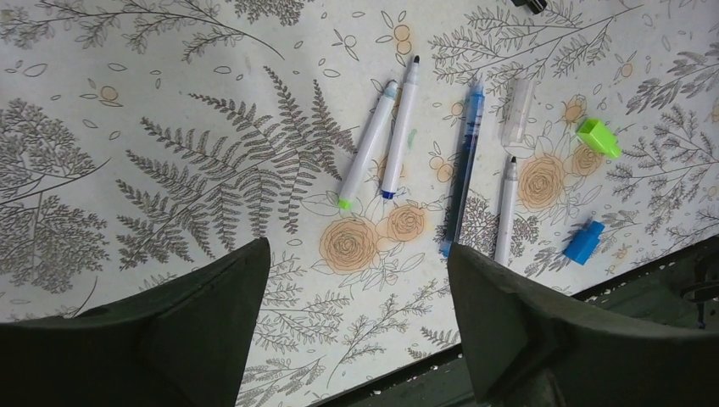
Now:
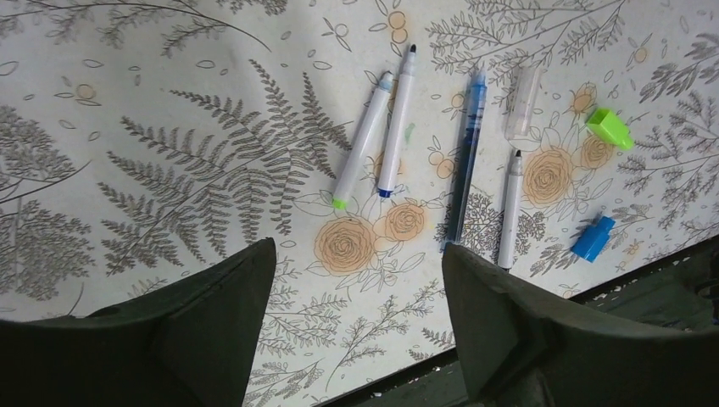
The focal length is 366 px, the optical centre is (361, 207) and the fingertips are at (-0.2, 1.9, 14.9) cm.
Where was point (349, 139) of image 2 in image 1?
[355, 143]
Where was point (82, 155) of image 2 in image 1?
[102, 153]
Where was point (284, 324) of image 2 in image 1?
[288, 321]
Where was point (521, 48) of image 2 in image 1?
[517, 61]
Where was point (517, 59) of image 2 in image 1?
[513, 71]
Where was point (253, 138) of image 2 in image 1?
[265, 140]
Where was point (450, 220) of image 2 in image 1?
[449, 222]
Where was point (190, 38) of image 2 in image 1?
[209, 45]
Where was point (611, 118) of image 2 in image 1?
[600, 128]
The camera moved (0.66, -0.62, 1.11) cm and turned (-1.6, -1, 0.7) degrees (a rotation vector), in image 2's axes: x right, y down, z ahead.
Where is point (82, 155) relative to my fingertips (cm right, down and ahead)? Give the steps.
Same point in image 1: (102, 153)
Lens distortion: small
With the camera's turn undone = (102, 153) rotated by (1.6, 1, -0.7) degrees = (110, 146)
Parallax in x = 110 − 82 = 28 px
Pixels from centre = 110 − 361 = -251 px
Depth = (focal length × move right − pixels from centre × move ahead) ÷ parallax = (366 × 0.66 − (-251) × 1.11) ÷ 28 = (241.56 − (-278.61)) ÷ 28 = 520.17 ÷ 28 = 18.6 cm
Right of the camera ≈ -14.4 cm
Down from the camera ≈ -2.7 cm
Offset = (right, down, depth) − fingertips = (-14.4, -2.7, 18.6) − (-0.2, 1.9, 14.9) = (-14.2, -4.6, 3.7) cm
Would closing now pinch that exact spot? no
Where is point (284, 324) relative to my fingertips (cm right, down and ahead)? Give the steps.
Same point in image 1: (288, 321)
Lens distortion: small
With the camera's turn undone = (288, 321) rotated by (1.6, 1, -0.7) degrees = (297, 310)
Parallax in y = 310 − 324 = -14 px
Pixels from centre = 310 − 207 = 103 px
Depth = (focal length × move down − pixels from centre × move ahead) ÷ parallax = (366 × (-0.62) − 103 × 1.11) ÷ (-14) = (-226.92 − 114.33) ÷ (-14) = -341.25 ÷ (-14) = 24.4 cm
Right of the camera = (x − centre x) × depth ÷ focal length = (284 − 361) × 24.4 ÷ 366 = -5.1 cm
Down from the camera = (y − centre y) × depth ÷ focal length = (324 − 207) × 24.4 ÷ 366 = 7.8 cm
Offset = (right, down, depth) − fingertips = (-5.1, 7.8, 24.4) − (-0.2, 1.9, 14.9) = (-4.9, 5.9, 9.5) cm
Would closing now pinch that exact spot? no
